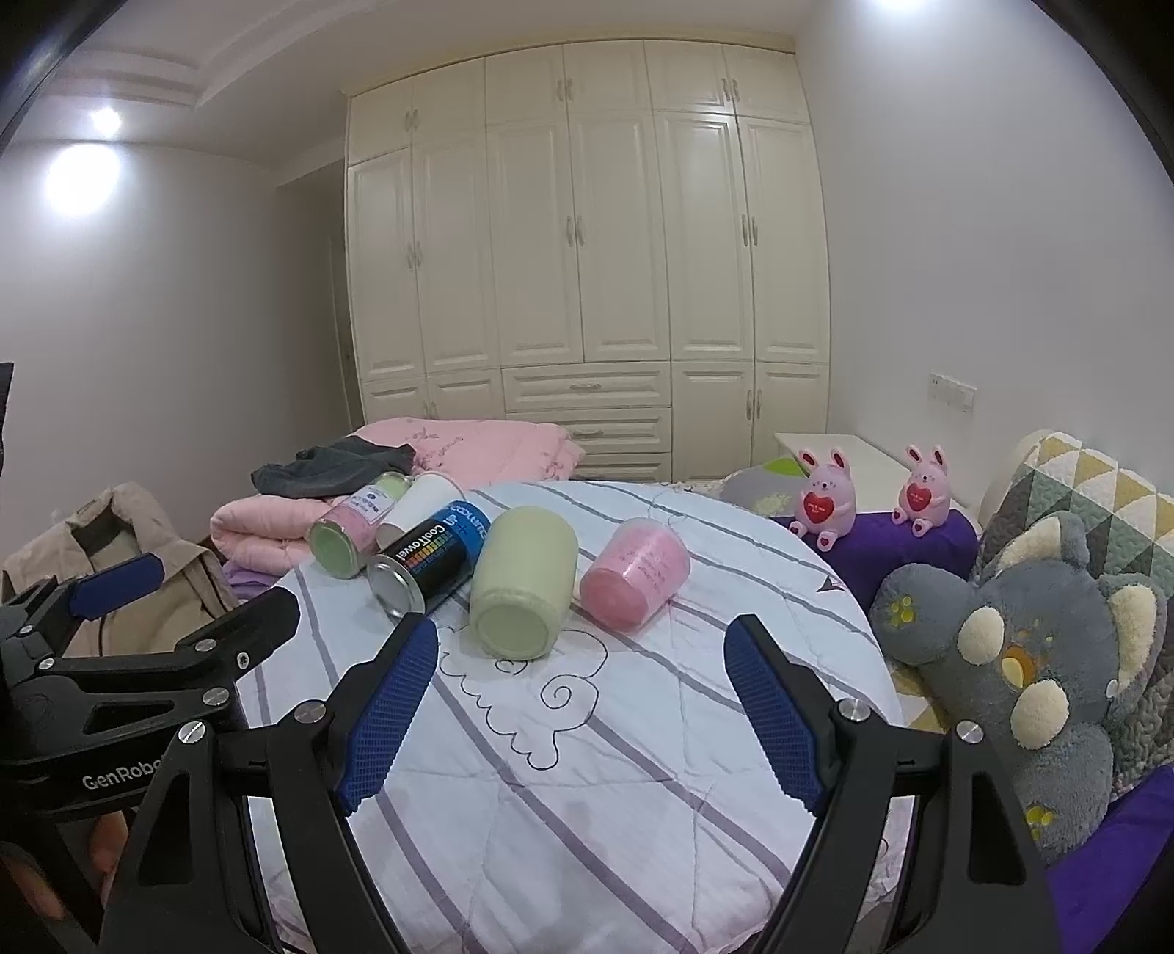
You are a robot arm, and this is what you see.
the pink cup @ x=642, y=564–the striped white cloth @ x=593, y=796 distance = 162 millimetres
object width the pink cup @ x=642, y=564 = 59 millimetres
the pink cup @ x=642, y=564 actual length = 85 millimetres
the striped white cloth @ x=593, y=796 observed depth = 192 millimetres
